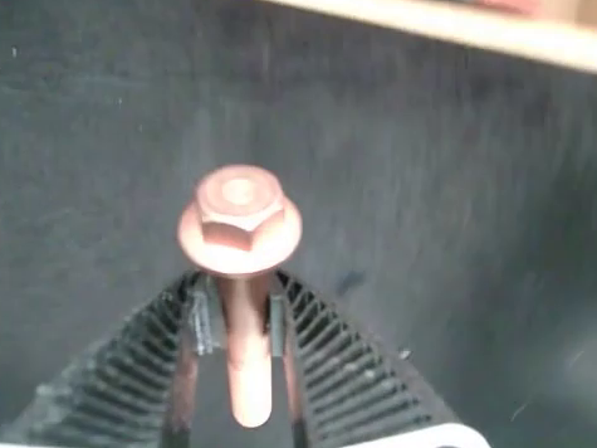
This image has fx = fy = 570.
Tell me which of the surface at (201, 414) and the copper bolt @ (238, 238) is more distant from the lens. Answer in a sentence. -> My answer is the surface at (201, 414).
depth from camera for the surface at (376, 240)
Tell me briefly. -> Maybe 23.4 cm.
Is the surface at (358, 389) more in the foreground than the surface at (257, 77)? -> Yes.
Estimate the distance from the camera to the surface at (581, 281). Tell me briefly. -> About 24.5 cm from the camera.
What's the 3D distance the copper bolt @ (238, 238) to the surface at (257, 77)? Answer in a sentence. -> The distance is about 12.0 cm.
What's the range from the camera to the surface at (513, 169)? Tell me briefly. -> Maybe 22.5 cm.
